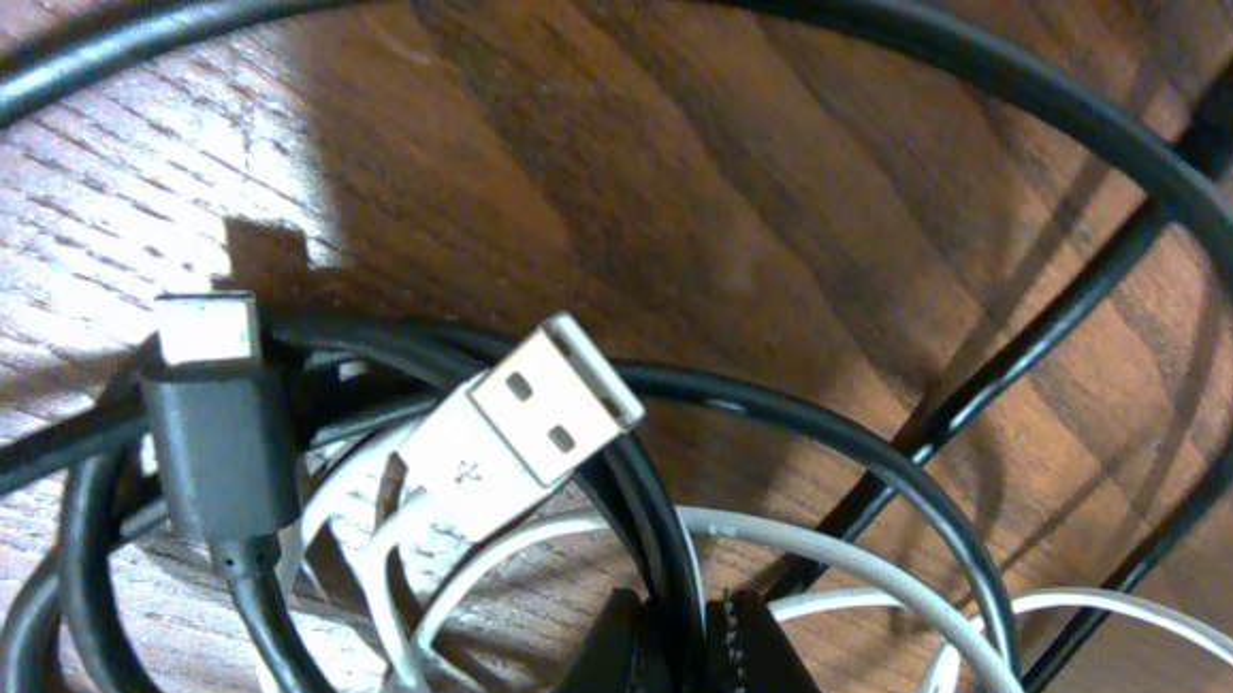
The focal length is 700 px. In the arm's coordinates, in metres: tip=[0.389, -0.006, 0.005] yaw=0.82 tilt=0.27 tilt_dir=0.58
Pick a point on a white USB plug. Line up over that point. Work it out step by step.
White USB plug: at (538, 414)
Going straight down, the gripper lands at: (681, 629)
Error right in the picture ≈ -0.016 m
Error up in the picture ≈ 0.041 m
Picture right, in the arm's axes = (cos(yaw), sin(yaw)) = (cos(0.82), sin(0.82)) = (0.682, 0.731)
Picture up, in the arm's axes = (-sin(yaw), cos(yaw)) = (-0.731, 0.682)
Move = error right × picture right + error up × picture up = -0.016 × (0.682, 0.731) + 0.041 × (-0.731, 0.682) = (-0.041, 0.016) m
Goal = tip + move = (0.389, -0.006) + (-0.041, 0.016) = (0.348, 0.010) m
Length of the move = √((-0.041)² + 0.016²) = 0.044 m
Lined up before moving (within 0.02 m)? 0.044 ≥ 0.02, so no
